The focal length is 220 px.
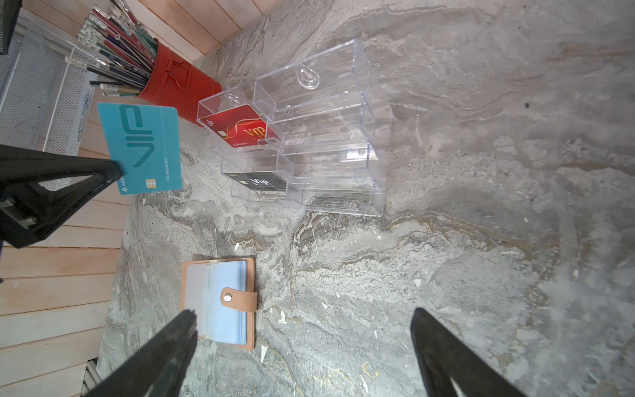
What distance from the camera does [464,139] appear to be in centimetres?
19.2

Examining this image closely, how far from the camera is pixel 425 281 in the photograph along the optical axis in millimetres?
189

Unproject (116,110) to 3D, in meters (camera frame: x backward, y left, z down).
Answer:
(-0.181, 0.154, -0.065)

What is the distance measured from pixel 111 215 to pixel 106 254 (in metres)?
0.100

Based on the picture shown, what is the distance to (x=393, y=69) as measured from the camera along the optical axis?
0.791 ft

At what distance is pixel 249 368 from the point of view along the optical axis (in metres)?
0.280

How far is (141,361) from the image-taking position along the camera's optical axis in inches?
2.66

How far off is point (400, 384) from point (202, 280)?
0.286 meters

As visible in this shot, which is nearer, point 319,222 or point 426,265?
point 426,265

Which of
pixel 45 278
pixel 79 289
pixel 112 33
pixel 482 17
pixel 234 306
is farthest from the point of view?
pixel 79 289

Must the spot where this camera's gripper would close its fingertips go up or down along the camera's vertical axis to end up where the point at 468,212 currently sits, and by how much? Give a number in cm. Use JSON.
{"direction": "up", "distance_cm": 3.8}

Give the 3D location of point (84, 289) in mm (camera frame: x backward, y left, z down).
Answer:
(-569, 565, 226)

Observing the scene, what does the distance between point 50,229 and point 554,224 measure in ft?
1.244

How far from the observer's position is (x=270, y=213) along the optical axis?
1.010 feet

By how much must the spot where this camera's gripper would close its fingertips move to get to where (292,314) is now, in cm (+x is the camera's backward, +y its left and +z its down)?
(-16.3, 1.5, 7.8)

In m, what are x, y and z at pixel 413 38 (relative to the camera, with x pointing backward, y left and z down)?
(-0.233, -0.115, -0.154)

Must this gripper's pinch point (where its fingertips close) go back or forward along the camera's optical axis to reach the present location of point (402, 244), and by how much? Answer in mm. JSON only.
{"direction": "forward", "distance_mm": 110}

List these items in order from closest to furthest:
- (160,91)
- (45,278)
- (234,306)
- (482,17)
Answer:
(482,17) < (234,306) < (160,91) < (45,278)

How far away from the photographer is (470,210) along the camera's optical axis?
7.10 inches

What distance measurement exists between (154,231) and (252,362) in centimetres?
37.7

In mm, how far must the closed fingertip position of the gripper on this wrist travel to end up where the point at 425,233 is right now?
147

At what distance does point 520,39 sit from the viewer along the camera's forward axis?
18.1 centimetres

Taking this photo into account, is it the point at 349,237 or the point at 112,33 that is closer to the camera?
the point at 349,237

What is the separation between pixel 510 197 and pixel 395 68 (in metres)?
0.158

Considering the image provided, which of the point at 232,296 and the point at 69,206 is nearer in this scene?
the point at 69,206

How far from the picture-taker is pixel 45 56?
47.6 centimetres

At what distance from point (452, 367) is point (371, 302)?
0.148 meters
